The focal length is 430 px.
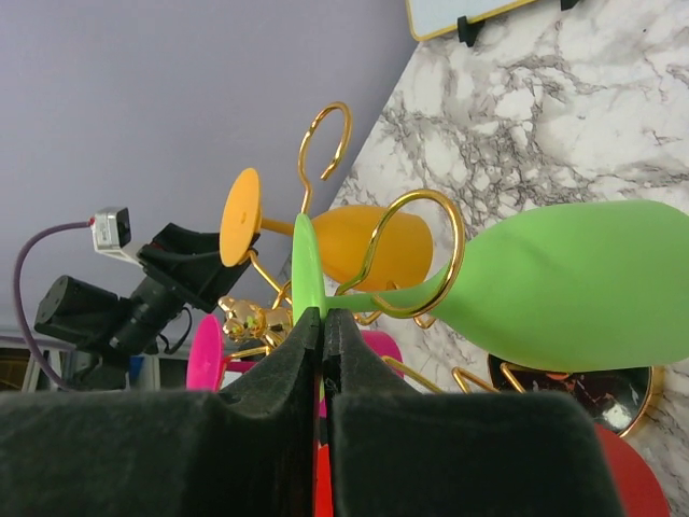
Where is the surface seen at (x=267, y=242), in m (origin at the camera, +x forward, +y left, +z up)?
(0.888, 0.165, 0.037)

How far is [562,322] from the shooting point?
16.2 centimetres

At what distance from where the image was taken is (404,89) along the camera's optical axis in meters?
0.70

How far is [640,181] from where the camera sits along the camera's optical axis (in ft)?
1.24

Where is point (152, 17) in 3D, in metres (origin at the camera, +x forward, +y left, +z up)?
(0.581, 0.269, 0.336)

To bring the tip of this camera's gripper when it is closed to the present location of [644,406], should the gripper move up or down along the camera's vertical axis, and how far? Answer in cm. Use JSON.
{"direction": "down", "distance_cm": 9.5}

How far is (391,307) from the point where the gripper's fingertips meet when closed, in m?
0.03

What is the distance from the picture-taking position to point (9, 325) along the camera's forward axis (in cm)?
77.4

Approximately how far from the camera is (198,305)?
0.46 meters

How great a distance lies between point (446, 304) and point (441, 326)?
14.70 inches

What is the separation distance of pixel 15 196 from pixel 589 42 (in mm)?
815

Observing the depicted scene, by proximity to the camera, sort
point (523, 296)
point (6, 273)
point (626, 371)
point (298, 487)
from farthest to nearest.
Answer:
point (6, 273) → point (626, 371) → point (523, 296) → point (298, 487)

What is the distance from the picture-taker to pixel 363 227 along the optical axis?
0.35 metres

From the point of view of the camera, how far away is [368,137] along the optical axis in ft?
2.50

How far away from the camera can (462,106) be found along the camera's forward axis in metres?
0.58

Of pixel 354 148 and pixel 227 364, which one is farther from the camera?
pixel 354 148

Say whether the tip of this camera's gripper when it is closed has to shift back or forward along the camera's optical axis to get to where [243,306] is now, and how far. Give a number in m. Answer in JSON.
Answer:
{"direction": "forward", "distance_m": 0.075}

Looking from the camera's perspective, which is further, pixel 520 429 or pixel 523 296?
pixel 523 296

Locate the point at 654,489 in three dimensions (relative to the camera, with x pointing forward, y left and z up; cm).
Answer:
(20.8, -15.3, -11.4)

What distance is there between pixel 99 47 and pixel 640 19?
653 millimetres

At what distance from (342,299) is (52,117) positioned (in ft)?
2.15

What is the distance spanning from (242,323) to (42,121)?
599mm

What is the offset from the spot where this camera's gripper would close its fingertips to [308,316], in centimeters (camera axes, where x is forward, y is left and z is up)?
(-1.9, 0.5, 0.1)

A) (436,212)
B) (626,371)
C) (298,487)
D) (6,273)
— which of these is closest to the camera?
(298,487)

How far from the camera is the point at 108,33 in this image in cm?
57.5

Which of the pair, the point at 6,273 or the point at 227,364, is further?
the point at 6,273
